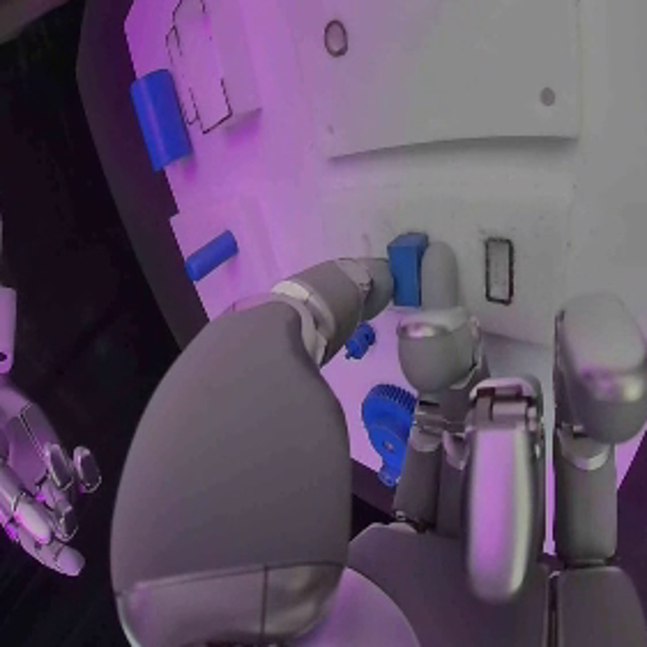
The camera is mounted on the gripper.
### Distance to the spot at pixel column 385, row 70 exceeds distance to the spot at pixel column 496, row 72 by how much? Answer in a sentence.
In this image, the spot at pixel column 385, row 70 is behind the spot at pixel column 496, row 72 by roughly 2.5 centimetres.

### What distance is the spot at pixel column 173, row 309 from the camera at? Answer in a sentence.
The depth of the spot at pixel column 173, row 309 is 49.2 centimetres.

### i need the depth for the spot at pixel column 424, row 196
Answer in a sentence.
The depth of the spot at pixel column 424, row 196 is 11.3 centimetres.

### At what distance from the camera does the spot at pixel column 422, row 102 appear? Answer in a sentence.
The spot at pixel column 422, row 102 is at a depth of 9.6 centimetres.

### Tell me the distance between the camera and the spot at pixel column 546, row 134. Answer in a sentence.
Looking through the camera, the spot at pixel column 546, row 134 is about 7.2 centimetres away.

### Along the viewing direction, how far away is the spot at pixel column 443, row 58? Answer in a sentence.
The camera is separated from the spot at pixel column 443, row 58 by 8.4 centimetres.

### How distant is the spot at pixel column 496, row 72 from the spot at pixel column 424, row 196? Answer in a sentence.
The estimated distance from the spot at pixel column 496, row 72 to the spot at pixel column 424, row 196 is 4.7 centimetres.

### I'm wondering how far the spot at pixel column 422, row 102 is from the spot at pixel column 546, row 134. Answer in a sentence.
As the crow flies, the spot at pixel column 546, row 134 to the spot at pixel column 422, row 102 is 4.3 centimetres.

